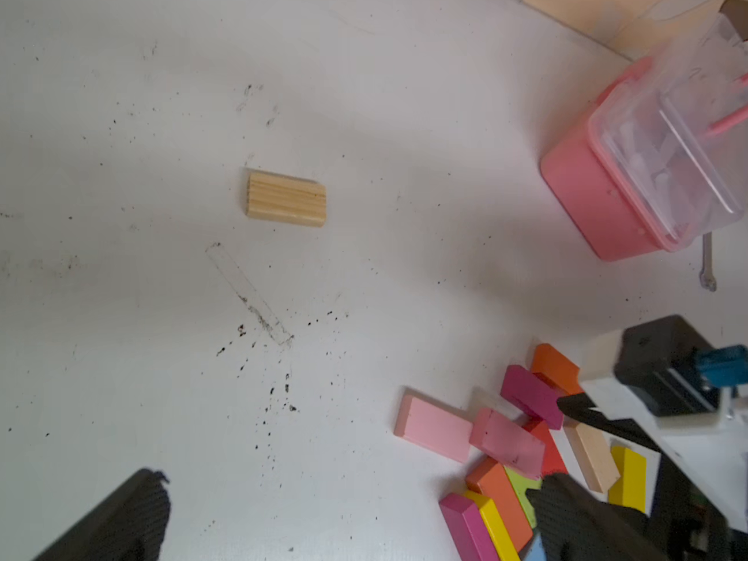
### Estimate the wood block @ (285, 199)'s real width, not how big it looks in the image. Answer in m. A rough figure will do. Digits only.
0.03

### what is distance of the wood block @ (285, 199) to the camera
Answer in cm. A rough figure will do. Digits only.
29

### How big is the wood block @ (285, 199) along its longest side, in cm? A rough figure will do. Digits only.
6

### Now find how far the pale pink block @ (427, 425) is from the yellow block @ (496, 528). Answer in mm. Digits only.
82

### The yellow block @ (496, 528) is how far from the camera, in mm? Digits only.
280

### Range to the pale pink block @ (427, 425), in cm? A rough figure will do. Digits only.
29

